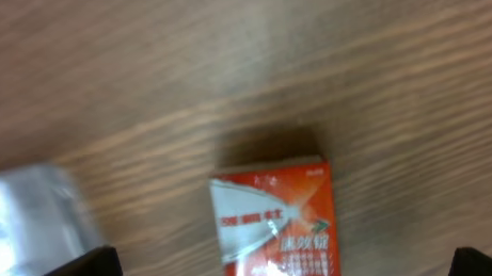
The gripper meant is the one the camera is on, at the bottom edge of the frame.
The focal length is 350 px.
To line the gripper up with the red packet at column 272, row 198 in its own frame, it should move 5 millimeters to the left and 43 millimeters down.
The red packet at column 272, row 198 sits 106 millimeters from the gripper's fingertips.
